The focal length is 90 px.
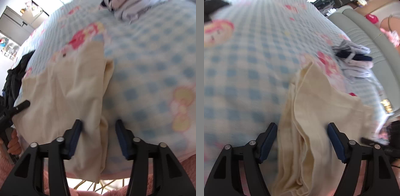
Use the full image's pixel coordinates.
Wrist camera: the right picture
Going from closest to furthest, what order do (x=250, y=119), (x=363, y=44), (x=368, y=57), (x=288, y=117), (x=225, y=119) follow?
(x=225, y=119)
(x=250, y=119)
(x=288, y=117)
(x=368, y=57)
(x=363, y=44)

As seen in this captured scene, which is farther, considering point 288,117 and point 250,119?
point 288,117

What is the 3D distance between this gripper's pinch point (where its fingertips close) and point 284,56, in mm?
132

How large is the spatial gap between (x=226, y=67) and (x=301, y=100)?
0.12 m

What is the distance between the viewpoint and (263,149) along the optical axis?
6.6cm

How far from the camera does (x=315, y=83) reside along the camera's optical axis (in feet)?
0.43

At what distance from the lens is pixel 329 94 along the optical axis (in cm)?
14.3

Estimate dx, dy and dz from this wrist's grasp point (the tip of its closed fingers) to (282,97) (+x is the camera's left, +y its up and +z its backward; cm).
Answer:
(2.8, 3.7, -0.1)

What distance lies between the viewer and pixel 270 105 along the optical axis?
114mm

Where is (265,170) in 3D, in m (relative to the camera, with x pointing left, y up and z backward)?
(0.042, -0.083, -0.076)

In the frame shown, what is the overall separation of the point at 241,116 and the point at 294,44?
0.723 ft

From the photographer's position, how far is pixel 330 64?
0.32m

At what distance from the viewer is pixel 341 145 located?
7.2 centimetres

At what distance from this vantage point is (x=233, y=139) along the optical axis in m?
0.07

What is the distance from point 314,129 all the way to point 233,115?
0.09 m

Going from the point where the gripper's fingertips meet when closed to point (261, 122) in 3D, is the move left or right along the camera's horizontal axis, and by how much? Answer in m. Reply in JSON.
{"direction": "left", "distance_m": 0.047}

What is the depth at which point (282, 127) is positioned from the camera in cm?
10.8

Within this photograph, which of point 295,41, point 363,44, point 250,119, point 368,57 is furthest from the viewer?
point 363,44

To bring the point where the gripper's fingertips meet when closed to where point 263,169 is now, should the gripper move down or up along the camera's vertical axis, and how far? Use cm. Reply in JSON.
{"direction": "down", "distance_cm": 4.4}

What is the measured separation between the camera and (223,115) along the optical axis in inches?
2.78

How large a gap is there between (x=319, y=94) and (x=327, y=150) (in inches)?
3.04

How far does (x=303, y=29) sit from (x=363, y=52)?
1.114 ft

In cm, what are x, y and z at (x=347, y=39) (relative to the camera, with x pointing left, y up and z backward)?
(-39.6, 50.9, -61.3)

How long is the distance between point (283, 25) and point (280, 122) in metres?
0.30

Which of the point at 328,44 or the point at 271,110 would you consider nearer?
the point at 271,110

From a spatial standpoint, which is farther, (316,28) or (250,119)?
(316,28)

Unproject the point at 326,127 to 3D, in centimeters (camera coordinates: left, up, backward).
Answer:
(-3.2, -3.8, -11.4)
